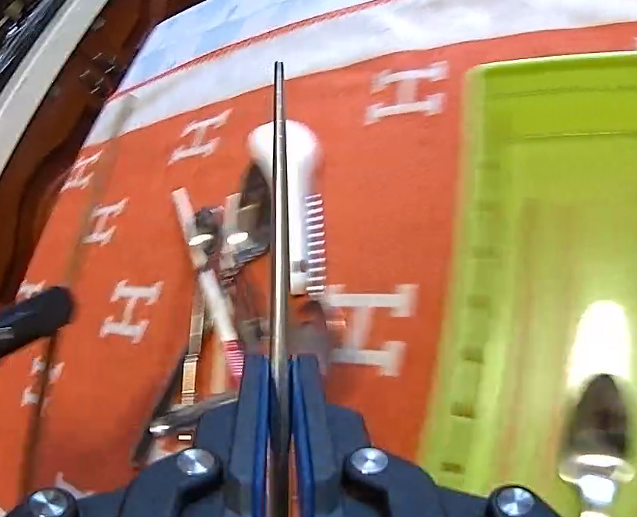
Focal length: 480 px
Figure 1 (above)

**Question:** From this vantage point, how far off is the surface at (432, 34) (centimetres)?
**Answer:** Roughly 29.2 centimeters from the viewpoint.

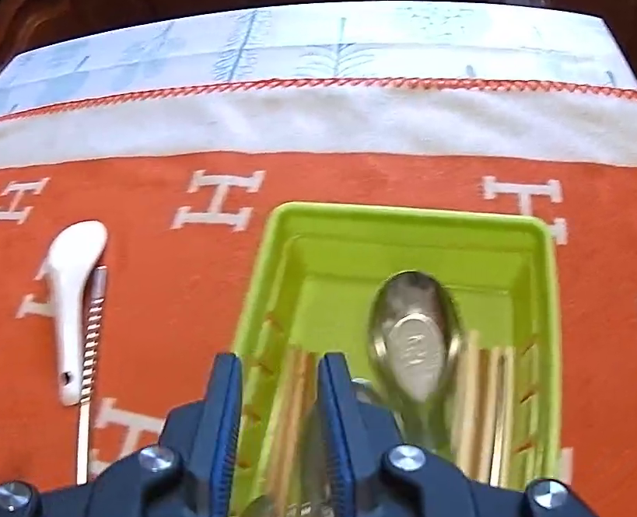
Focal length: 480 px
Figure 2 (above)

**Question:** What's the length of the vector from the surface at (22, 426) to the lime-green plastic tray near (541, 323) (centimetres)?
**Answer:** About 25.6 centimeters.

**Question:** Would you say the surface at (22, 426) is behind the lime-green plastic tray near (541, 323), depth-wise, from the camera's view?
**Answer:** Yes

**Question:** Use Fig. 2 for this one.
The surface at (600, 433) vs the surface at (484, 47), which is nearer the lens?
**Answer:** Pretty sure it's the surface at (600, 433).

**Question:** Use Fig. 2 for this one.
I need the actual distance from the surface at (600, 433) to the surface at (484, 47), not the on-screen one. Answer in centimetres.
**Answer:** That's roughly 28.8 centimeters.

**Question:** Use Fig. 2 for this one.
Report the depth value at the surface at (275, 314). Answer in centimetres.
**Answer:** Roughly 19.9 centimeters.

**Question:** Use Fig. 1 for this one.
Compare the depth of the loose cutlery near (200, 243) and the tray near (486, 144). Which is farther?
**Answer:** The loose cutlery is the more distant one.

